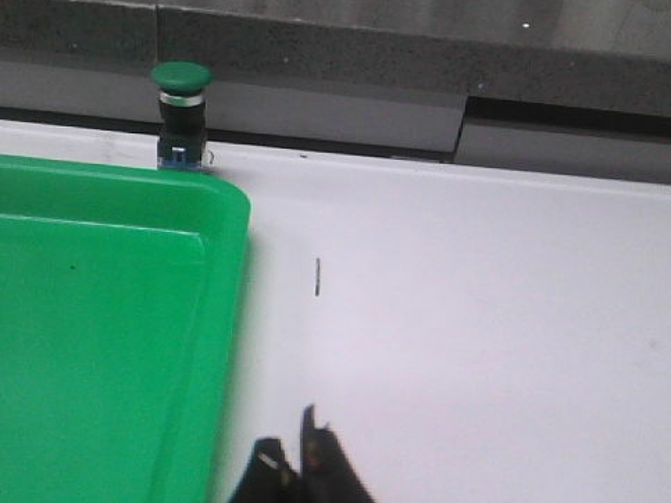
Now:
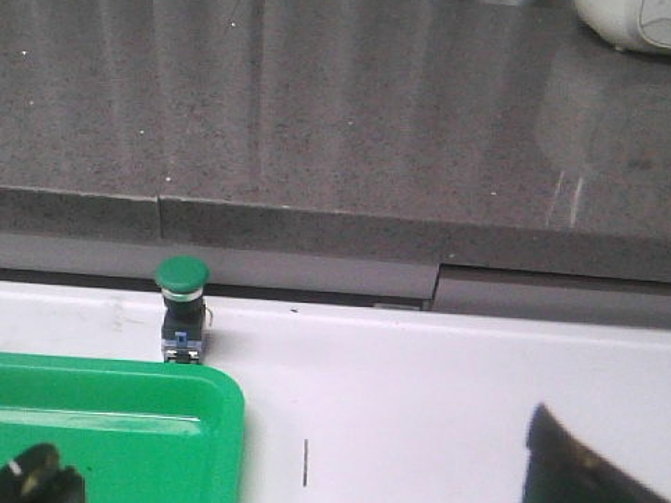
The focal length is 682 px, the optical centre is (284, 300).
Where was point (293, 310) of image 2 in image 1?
[302, 156]
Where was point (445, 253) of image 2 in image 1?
[473, 83]
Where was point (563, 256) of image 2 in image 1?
[603, 87]
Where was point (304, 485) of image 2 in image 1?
[317, 295]
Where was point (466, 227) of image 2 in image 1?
[498, 48]
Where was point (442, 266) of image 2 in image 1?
[469, 102]
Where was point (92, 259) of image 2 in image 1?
[81, 91]
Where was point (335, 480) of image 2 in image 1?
[350, 292]
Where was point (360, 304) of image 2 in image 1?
[375, 156]
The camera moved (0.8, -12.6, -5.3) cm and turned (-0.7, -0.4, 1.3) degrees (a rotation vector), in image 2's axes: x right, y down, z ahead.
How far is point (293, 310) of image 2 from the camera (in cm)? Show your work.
Same point in image 1: (302, 156)
Lens distortion: small
Without the rotation = (302, 156) rotated by (0.7, 0.4, -1.3) degrees = (303, 147)
Shift in y = 147 − 310 = -163 px
Pixels from centre = 147 − 300 = -153 px
Depth = (focal length × move down − pixels from centre × move ahead) ÷ shift = (682 × (-12.6) − (-153) × (-5.3)) ÷ (-163) = (-8593.2 − 810.9) ÷ (-163) = -9404.1 ÷ (-163) = 57.7 cm
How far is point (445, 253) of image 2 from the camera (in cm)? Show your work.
Same point in image 1: (473, 83)
Lens distortion: small
Without the rotation = (473, 83) rotated by (0.7, 0.4, -1.3) degrees = (474, 69)
Shift in y = 69 − 253 = -184 px
Pixels from centre = 69 − 300 = -231 px
Depth = (focal length × move down − pixels from centre × move ahead) ÷ shift = (682 × (-12.6) − (-231) × (-5.3)) ÷ (-184) = (-8593.2 − 1224.3) ÷ (-184) = -9817.5 ÷ (-184) = 53.4 cm
